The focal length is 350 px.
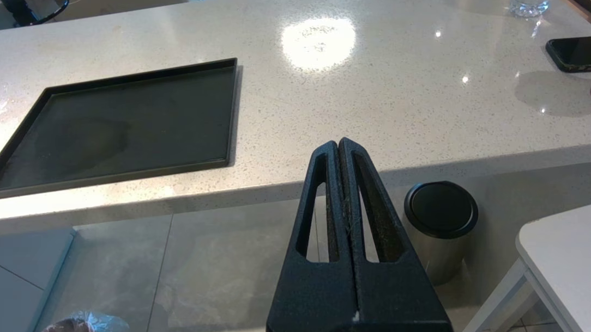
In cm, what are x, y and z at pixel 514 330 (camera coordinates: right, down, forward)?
(64.5, 48.3, 98.4)

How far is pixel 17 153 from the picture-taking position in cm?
54.2

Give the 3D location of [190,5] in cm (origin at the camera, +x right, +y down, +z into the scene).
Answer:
(-24.7, -38.0, 83.0)

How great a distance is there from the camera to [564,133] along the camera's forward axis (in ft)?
1.381

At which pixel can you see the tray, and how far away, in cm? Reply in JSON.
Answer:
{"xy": [113, 120], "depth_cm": 56.3}

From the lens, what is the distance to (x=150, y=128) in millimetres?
536

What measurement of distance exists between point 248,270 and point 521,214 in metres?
0.873

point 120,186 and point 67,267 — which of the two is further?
point 67,267

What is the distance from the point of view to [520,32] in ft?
1.876

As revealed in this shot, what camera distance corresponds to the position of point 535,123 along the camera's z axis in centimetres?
43.9

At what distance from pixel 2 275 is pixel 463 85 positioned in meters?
1.347

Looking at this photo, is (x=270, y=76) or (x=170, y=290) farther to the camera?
(x=170, y=290)

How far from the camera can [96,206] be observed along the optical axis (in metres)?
0.453

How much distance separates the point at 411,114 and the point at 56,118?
0.563m

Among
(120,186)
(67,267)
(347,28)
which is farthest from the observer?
(67,267)

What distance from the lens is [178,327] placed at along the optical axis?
115.0cm

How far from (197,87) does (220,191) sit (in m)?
0.232

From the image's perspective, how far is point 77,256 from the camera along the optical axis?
1392 mm
